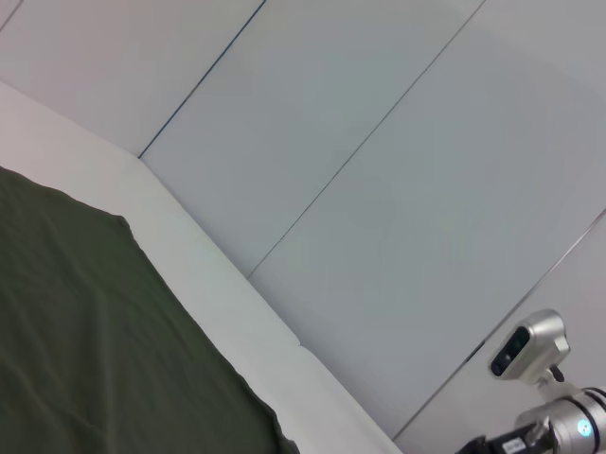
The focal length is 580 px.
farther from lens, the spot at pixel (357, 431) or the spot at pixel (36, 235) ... spot at pixel (357, 431)
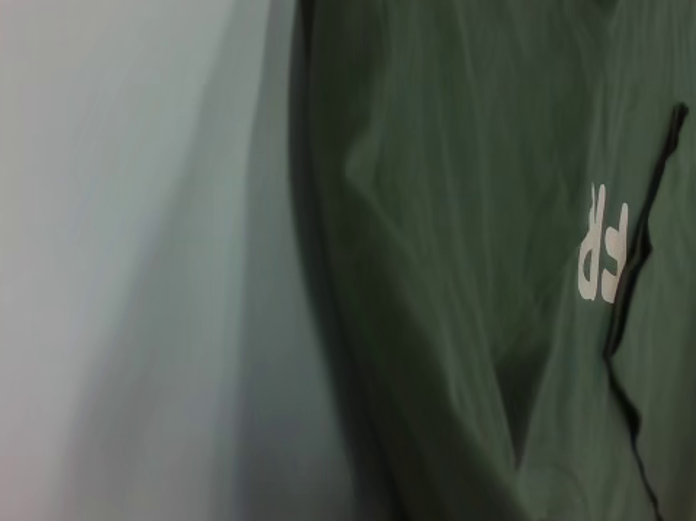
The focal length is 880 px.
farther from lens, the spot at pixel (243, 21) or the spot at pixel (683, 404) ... spot at pixel (683, 404)
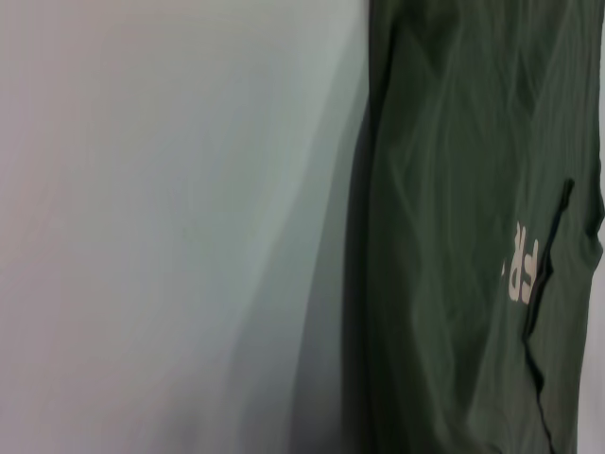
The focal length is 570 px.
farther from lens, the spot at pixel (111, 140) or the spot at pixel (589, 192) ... spot at pixel (589, 192)
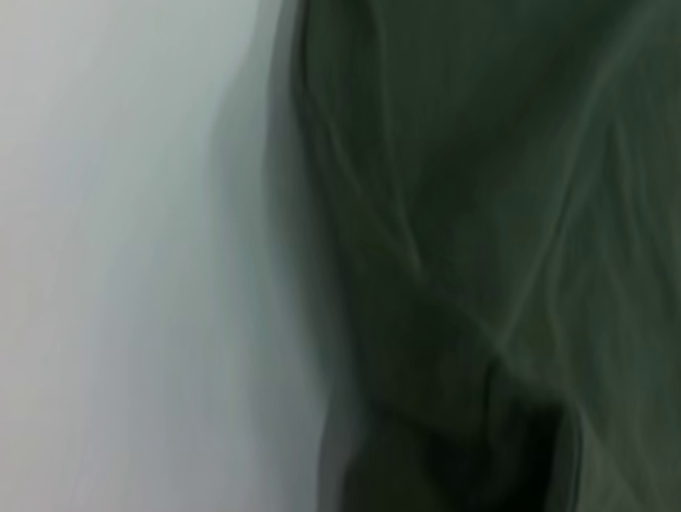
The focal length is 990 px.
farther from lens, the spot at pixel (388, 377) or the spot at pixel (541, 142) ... spot at pixel (541, 142)
